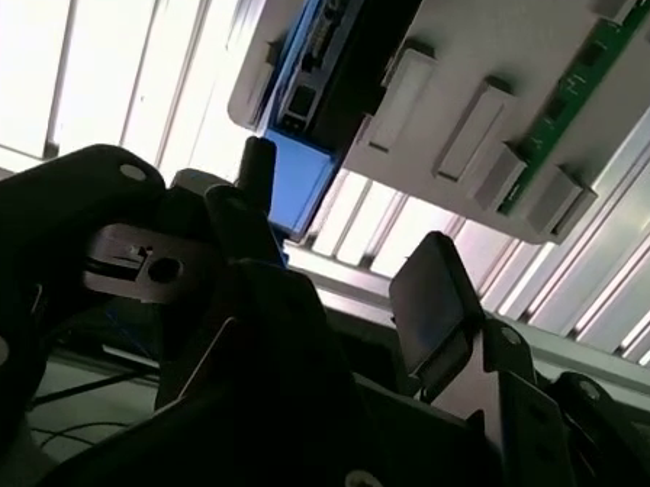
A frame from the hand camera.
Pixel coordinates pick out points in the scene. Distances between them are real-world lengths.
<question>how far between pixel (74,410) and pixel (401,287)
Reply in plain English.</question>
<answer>The estimated distance from pixel (401,287) to pixel (74,410) is 1.370 meters.</answer>
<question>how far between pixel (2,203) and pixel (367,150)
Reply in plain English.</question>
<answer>The estimated distance from pixel (367,150) to pixel (2,203) is 0.243 meters.</answer>
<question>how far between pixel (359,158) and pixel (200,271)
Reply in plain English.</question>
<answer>The estimated distance from pixel (200,271) to pixel (359,158) is 0.228 meters.</answer>
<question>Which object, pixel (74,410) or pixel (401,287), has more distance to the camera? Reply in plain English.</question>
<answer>Of the two, pixel (74,410) and pixel (401,287), the farther is pixel (74,410).</answer>
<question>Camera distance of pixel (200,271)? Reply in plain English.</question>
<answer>The camera sees pixel (200,271) at a depth of 0.105 meters.</answer>
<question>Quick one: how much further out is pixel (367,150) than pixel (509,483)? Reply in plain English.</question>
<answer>The distance from the camera to pixel (367,150) minus the distance to pixel (509,483) comes out to 0.234 meters.</answer>
